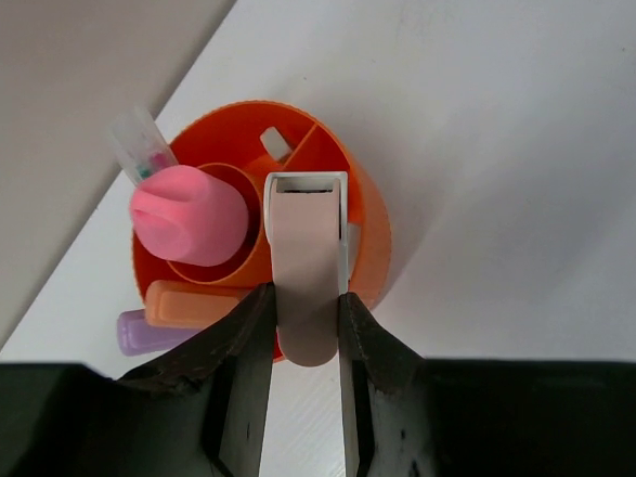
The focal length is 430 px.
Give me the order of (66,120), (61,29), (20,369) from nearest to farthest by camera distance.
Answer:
(20,369)
(61,29)
(66,120)

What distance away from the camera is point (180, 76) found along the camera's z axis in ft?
1.293

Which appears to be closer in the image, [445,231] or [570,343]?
[570,343]

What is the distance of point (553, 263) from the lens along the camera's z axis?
0.258 m

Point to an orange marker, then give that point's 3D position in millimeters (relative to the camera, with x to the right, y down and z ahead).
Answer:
(194, 305), at (-61, 33, 212)

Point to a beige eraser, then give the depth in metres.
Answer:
(306,236), 0.138 metres

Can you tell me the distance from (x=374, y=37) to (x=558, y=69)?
5.18 inches

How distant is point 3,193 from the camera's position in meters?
0.338

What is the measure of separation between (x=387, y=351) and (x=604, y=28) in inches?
11.42

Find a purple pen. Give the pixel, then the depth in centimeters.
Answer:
(140, 331), 21.6 centimeters

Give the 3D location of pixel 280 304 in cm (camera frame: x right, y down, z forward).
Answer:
(-1.3, 2.3, 14.7)

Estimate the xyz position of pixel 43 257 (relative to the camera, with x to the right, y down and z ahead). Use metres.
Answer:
(-0.262, 0.018, 0.405)

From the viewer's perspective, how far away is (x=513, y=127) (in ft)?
0.915

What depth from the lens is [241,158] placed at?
305 mm

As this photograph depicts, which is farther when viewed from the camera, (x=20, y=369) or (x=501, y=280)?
(x=501, y=280)

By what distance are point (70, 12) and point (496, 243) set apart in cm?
32.6

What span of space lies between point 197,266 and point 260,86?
20.1cm

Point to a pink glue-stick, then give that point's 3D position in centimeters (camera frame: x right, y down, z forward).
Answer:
(187,215), at (-5.2, -0.9, 17.1)

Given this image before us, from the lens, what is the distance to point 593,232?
0.253 m

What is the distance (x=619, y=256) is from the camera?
0.246m

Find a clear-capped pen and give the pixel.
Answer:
[140,145]

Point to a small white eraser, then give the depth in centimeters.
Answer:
[271,141], 24.5 centimeters

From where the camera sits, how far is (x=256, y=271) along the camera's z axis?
215 mm
